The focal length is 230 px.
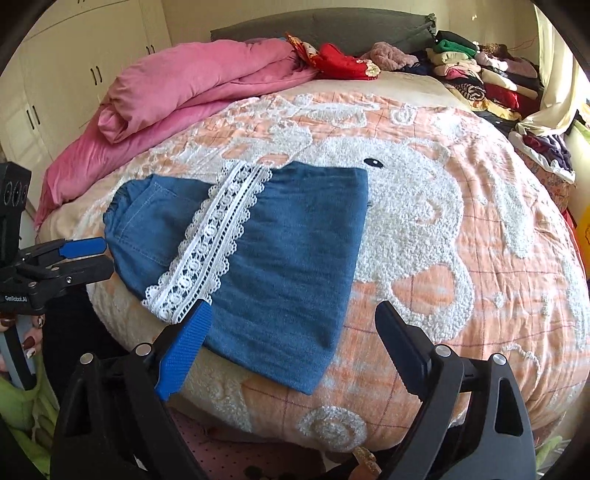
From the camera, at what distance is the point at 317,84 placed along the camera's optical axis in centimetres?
79.8

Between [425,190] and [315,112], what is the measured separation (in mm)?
373

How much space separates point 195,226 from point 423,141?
16.23 inches

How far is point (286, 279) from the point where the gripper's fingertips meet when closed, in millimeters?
61

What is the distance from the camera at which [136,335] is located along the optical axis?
0.210 meters

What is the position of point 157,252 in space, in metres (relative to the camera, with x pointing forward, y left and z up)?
(0.231, 0.158, -0.010)

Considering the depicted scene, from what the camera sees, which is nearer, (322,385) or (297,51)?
(322,385)

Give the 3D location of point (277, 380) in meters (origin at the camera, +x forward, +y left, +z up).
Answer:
(0.138, 0.010, -0.096)

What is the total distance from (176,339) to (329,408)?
137 millimetres

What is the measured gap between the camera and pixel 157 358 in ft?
0.213

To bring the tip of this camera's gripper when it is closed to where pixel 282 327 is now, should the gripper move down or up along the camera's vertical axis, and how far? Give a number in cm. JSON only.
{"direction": "down", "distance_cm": 2.8}

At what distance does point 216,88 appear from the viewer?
597 millimetres

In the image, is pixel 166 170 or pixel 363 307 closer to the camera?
pixel 363 307

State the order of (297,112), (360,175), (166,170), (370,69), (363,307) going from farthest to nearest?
(370,69) > (297,112) > (166,170) > (360,175) > (363,307)

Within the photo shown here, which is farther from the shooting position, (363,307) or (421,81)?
(421,81)

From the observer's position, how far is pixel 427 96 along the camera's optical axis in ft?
2.065

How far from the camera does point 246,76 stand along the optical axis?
68.6 cm

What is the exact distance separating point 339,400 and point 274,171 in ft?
0.798

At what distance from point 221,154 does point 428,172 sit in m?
0.354

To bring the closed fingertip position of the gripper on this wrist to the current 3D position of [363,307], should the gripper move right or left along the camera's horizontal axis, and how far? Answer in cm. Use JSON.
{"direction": "right", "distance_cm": 5.8}

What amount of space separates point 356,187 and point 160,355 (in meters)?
0.227

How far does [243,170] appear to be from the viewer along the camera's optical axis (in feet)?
0.859

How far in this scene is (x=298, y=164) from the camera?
0.923ft

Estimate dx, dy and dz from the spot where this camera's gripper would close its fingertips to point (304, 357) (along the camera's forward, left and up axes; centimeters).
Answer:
(2.0, -0.8, -4.6)

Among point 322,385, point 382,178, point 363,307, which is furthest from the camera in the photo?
point 382,178

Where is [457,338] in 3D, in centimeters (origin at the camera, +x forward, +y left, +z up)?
(14.0, -13.9, -8.0)

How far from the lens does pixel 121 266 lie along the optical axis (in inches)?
8.19
